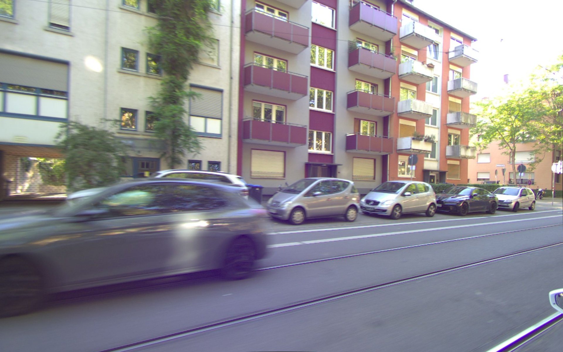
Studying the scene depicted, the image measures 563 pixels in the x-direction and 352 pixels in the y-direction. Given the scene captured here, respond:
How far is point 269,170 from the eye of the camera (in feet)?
57.1

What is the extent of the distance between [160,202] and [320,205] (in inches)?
267

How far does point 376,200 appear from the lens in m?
12.3

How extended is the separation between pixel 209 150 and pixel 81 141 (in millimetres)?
5725

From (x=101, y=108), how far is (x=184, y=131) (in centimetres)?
347

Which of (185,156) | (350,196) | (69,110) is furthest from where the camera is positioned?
(185,156)

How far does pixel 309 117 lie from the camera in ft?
62.3

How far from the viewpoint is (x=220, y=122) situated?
15.2 metres

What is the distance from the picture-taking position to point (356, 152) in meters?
20.9

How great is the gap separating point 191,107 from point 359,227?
10.1 metres

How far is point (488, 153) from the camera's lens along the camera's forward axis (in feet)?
146

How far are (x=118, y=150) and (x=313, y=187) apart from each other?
8934 millimetres

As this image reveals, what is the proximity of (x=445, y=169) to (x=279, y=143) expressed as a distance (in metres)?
17.2

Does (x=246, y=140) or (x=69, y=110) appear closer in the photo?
(x=69, y=110)

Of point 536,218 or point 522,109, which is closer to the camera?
point 536,218

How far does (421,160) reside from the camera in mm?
24112

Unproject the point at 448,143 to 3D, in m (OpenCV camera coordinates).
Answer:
(14.44, -2.95, 25.23)

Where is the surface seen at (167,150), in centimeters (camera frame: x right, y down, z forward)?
(-558, -129, 1387)

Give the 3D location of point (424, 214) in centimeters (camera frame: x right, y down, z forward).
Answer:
(637, 159, 1310)

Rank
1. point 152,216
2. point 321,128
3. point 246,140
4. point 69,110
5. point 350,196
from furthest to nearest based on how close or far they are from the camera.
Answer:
point 321,128, point 246,140, point 69,110, point 350,196, point 152,216

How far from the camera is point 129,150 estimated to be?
13.1m

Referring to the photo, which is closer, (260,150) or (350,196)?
(350,196)

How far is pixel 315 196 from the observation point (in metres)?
10.1
